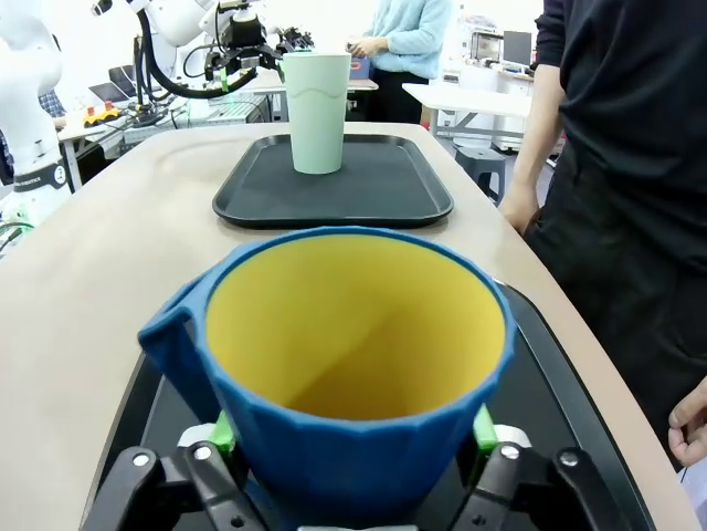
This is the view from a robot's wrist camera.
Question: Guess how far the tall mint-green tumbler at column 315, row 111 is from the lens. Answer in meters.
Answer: about 0.472 meters

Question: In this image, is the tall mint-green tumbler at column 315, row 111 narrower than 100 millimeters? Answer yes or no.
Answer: yes

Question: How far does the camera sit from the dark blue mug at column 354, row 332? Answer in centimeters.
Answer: about 13.8 centimeters

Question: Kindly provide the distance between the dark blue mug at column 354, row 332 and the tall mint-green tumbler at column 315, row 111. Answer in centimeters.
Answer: about 40.6 centimeters

